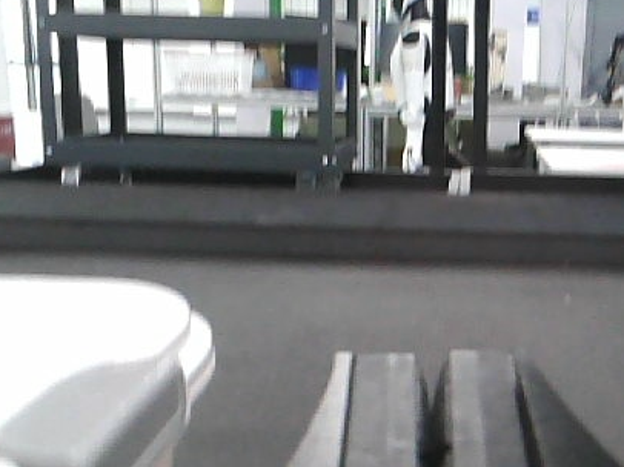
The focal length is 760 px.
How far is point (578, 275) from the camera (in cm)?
89.3
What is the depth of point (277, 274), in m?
0.931
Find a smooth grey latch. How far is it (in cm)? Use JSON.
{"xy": [88, 438], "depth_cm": 21.9}
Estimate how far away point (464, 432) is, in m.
0.093
